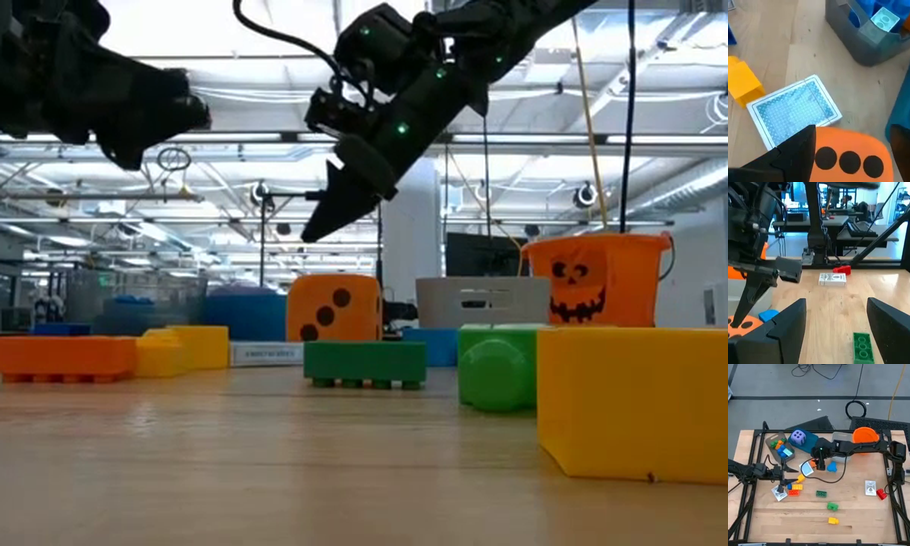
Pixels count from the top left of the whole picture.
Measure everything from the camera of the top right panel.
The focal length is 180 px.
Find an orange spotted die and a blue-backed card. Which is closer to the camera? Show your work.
Orange spotted die: at (847, 160), depth ≈ 13.7 cm
Blue-backed card: at (795, 111), depth ≈ 20.7 cm
Comparison: 13.7 < 20.7
Closer: orange spotted die
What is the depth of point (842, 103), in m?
0.24
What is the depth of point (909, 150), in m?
0.08
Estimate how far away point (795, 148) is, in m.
0.07
